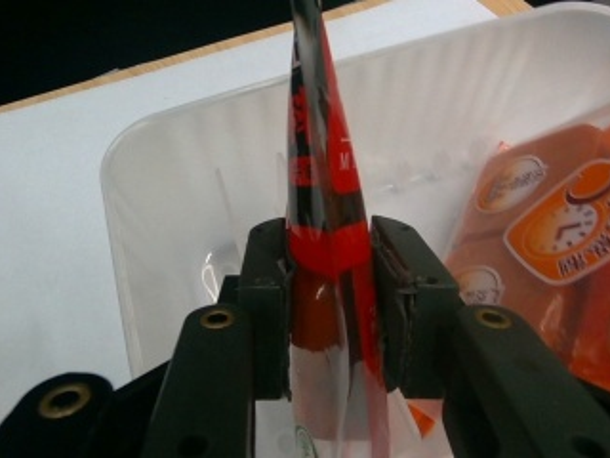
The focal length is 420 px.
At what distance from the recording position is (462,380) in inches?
2.72

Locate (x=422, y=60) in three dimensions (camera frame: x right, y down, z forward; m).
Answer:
(0.052, -0.075, 0.185)

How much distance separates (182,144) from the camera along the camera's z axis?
0.549ft

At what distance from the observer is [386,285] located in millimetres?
84

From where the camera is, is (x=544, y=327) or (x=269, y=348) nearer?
(x=269, y=348)

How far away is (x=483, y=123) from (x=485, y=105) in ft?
0.04

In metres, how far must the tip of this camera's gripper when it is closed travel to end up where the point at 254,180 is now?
0.10

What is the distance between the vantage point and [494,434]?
0.184ft

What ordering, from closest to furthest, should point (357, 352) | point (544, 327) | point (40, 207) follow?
point (357, 352) → point (544, 327) → point (40, 207)

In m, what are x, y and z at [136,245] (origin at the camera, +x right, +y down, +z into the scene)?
(-0.065, 0.006, 0.157)

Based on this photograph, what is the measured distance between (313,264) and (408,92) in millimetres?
143

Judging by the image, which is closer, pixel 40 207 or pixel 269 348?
pixel 269 348

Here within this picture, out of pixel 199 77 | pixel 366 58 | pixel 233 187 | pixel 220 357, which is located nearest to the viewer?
pixel 220 357

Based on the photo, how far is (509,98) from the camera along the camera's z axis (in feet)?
0.75

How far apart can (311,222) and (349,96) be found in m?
0.12

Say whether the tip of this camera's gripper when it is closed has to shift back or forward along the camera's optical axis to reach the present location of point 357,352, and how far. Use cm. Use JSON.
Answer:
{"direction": "back", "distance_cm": 2.9}

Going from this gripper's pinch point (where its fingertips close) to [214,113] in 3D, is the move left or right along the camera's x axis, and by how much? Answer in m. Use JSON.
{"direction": "left", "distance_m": 0.041}

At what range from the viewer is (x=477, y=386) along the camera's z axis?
0.06m

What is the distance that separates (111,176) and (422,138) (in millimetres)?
159

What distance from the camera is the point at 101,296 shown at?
216 millimetres

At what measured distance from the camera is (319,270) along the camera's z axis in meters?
0.08

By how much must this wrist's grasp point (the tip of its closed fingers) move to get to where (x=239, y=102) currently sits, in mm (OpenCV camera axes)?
(-32, -57, 52)

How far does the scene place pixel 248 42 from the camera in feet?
1.13

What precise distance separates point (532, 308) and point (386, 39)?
263 millimetres

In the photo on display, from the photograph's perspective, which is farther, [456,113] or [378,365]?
[456,113]

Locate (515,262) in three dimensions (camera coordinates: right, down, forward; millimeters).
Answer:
(82, 13, 163)

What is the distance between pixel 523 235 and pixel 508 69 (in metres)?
0.09
